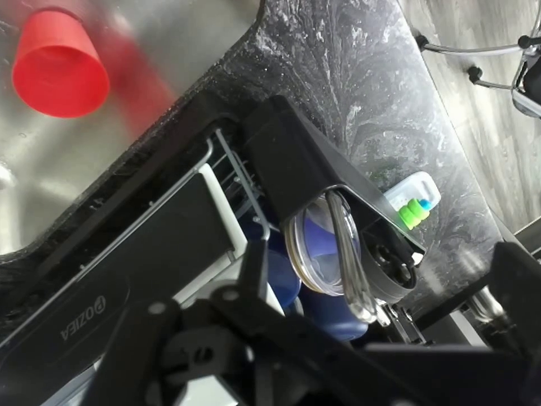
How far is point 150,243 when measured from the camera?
0.36 metres

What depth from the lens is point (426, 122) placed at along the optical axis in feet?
1.86

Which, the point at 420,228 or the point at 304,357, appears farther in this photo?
the point at 420,228

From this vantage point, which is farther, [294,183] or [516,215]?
[516,215]

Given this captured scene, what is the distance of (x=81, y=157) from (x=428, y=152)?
485 mm

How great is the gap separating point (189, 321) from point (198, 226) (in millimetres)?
226

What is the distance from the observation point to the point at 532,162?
339.8cm

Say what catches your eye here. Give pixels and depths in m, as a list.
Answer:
- dish rack (289, 158): 0.322 m
- silver utensil (347, 251): 0.243 m

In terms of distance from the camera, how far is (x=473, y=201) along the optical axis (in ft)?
2.89

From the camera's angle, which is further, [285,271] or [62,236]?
[62,236]

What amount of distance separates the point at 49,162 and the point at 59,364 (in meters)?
0.24

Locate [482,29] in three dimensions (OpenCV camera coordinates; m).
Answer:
(0.998, -0.822, 1.879)

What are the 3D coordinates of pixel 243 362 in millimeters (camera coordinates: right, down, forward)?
(-7, 44, 116)

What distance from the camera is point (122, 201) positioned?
15.51 inches

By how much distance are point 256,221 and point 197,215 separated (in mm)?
58

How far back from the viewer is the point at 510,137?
2.83 meters

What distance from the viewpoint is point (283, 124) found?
33.8 cm

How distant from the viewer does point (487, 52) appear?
155.0 centimetres
